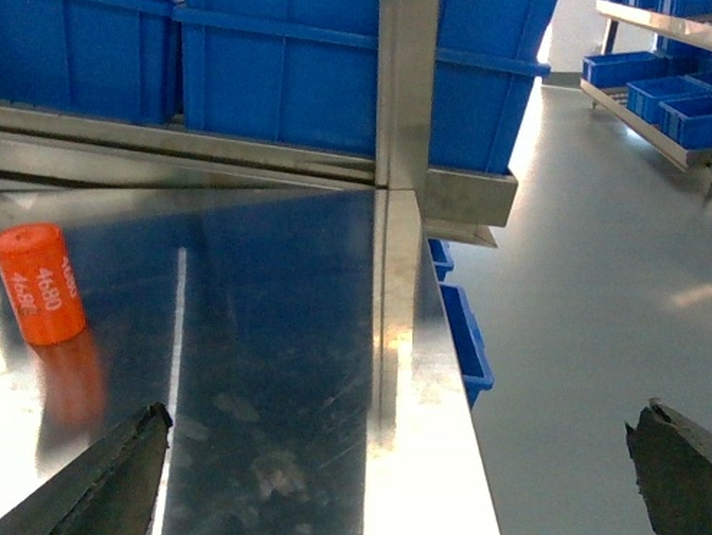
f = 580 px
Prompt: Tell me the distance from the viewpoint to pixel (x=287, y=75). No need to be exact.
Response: Its depth is about 75 cm.

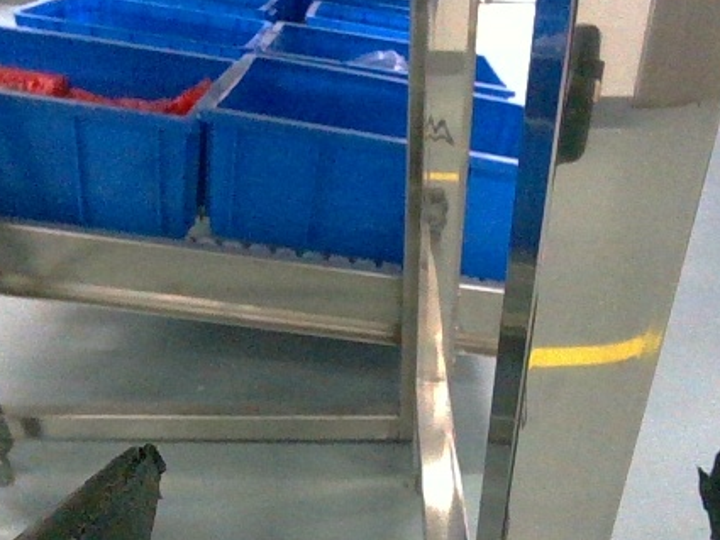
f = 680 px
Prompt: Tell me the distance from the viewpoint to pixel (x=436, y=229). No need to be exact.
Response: Its depth is about 72 cm.

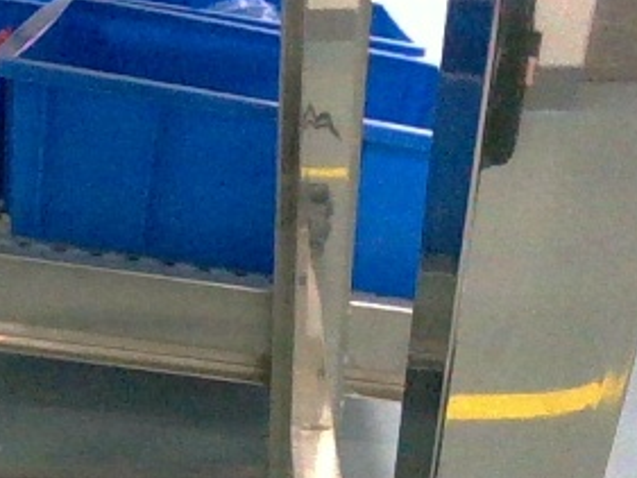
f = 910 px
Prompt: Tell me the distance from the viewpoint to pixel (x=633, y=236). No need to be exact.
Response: Its depth is about 18 cm.

